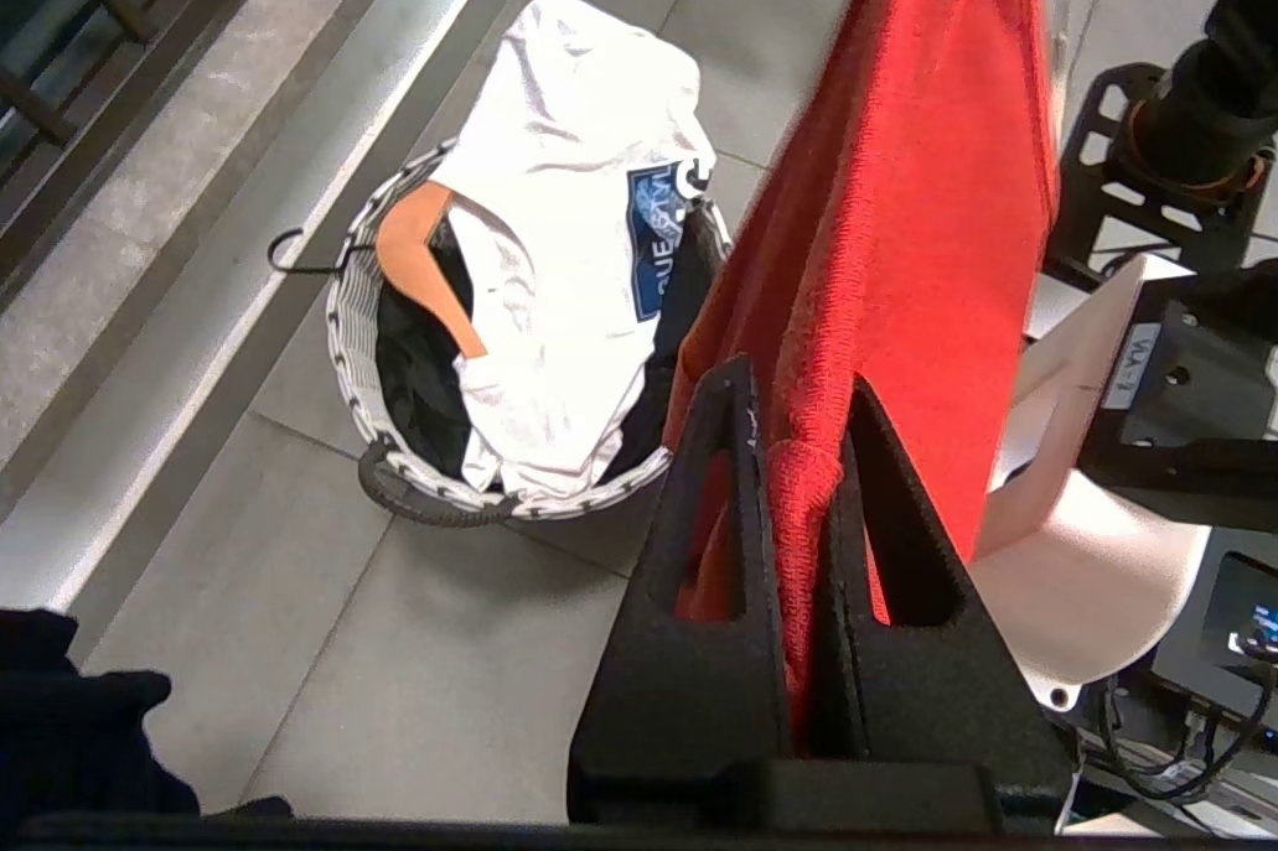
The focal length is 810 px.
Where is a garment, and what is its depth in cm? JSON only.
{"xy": [574, 167], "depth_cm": 71.1}
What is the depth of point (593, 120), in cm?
70.1
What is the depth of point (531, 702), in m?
0.95
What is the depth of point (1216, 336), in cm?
31.2
